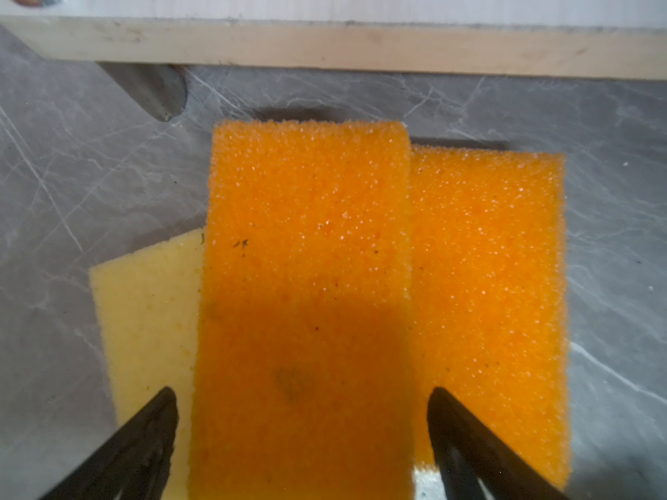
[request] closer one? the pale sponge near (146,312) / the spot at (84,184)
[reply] Closer: the pale sponge near (146,312)
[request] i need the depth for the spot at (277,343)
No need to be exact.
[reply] Roughly 9 cm from the viewpoint.
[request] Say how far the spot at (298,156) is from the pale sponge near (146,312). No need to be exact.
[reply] Roughly 8 cm.
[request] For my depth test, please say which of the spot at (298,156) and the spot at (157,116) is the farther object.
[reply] The spot at (157,116), I'd say.
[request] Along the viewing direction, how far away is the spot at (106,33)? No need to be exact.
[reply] Estimated at 8 cm.
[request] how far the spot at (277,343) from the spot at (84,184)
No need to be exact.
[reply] That's roughly 13 cm.
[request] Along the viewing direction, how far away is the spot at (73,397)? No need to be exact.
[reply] I'd say 12 cm.
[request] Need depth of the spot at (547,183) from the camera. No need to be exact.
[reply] I'd estimate 12 cm.
